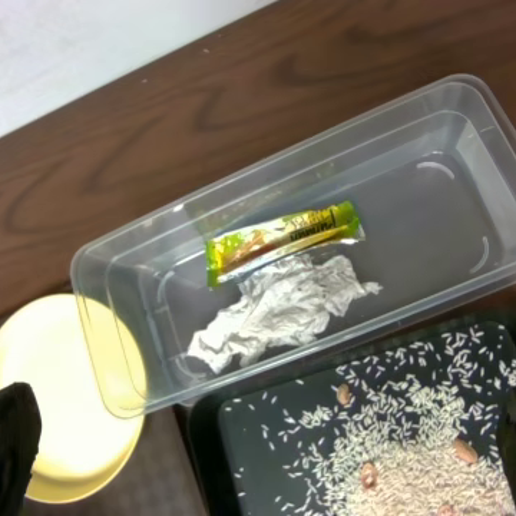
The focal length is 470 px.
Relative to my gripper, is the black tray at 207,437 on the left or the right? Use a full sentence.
With respect to the fingers, the black tray at 207,437 is located on the left.
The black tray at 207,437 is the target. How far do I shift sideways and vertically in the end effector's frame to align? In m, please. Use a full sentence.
The sideways and vertical offset from the gripper's axis to the black tray at 207,437 is 0.049 m to the left and 0.237 m down.
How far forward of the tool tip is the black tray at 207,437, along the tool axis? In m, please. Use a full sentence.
The forward distance from the fingertips along the gripper's pointing direction to the black tray at 207,437 is 0.227 m.
